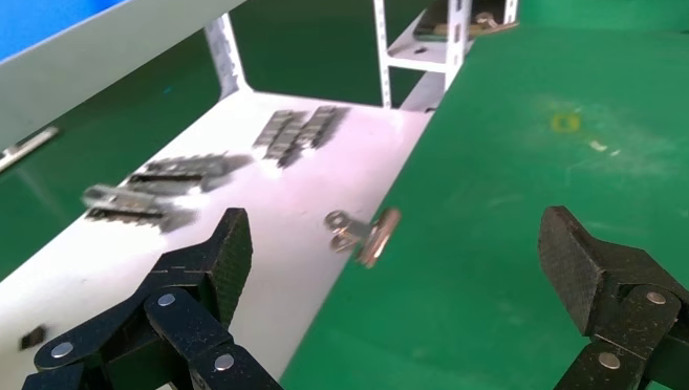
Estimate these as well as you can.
[request] Looking at this photo, what's the depth of the spot at pixel x=342, y=40 in cm? Just the number.
[reply] 252
[request] So is the spot at pixel x=361, y=61 further from the camera than 570 cm, would you say?
[reply] no
[request] Tell me if the spot at pixel x=87, y=296 is nearer to the camera than 30 cm.
[reply] no
[request] Estimate how far from the lens the spot at pixel x=131, y=385 is. (in cm) Just the number.
[reply] 10
[request] Is the spot at pixel x=456, y=309 or is the spot at pixel x=681, y=176 the farther one from the camera?
[reply] spot at pixel x=681, y=176
[request] How far back from the lens is the spot at pixel x=606, y=354 in cm? Just the number.
[reply] 9
[request] What is the true 3D distance from the spot at pixel x=342, y=40 to the spot at pixel x=361, y=61 in cm? Just the number.
[reply] 28
